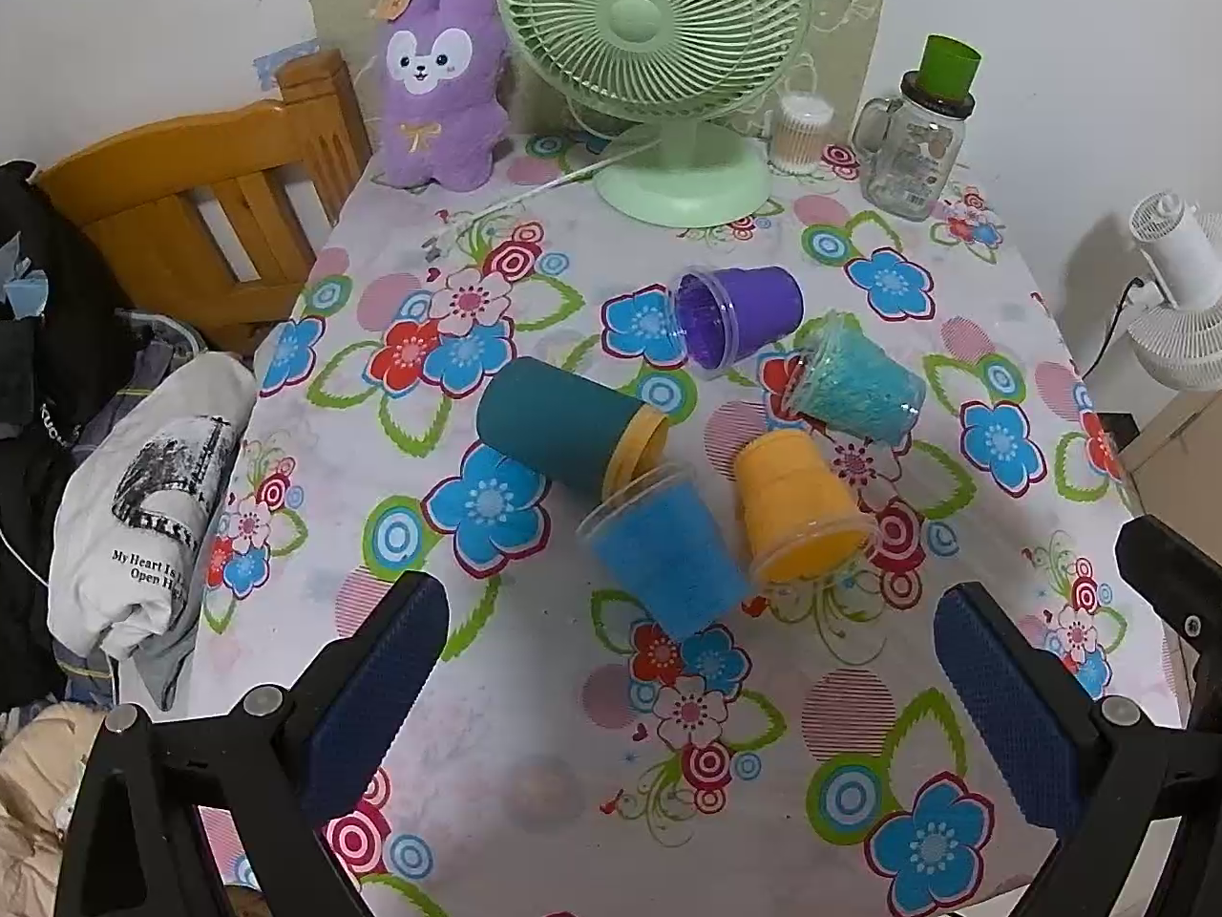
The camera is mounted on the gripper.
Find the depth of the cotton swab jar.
Approx. 53.1 centimeters.
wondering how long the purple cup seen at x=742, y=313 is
Approx. 9.6 centimeters.
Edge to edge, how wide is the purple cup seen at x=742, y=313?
Approx. 6.0 centimeters.
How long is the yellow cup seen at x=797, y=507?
Approx. 9.4 centimeters.
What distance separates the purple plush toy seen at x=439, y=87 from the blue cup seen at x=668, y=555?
Approx. 45.3 centimeters.
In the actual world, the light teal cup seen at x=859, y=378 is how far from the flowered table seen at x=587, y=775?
Approx. 28.7 centimeters.
